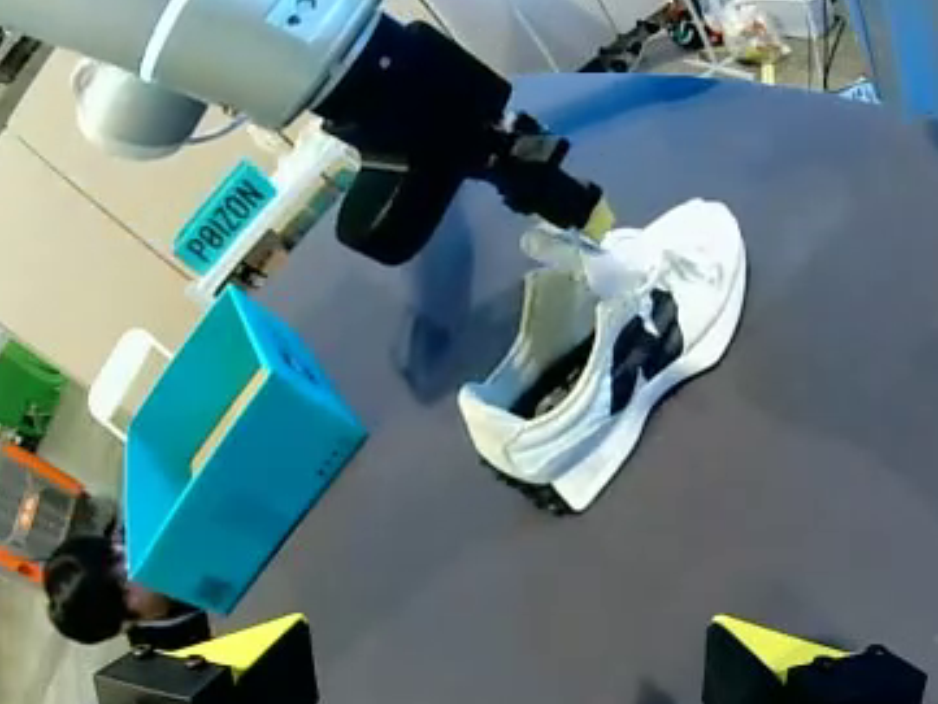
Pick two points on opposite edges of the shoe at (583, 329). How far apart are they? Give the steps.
Actual size ≈ 13.7 cm
Endpoints: (523, 304), (690, 375)
Size in the image = √((690 − 523)² + (375 − 304)²) = 181 px
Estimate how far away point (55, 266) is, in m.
1.803
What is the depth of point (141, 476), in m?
0.667
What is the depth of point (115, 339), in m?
2.160
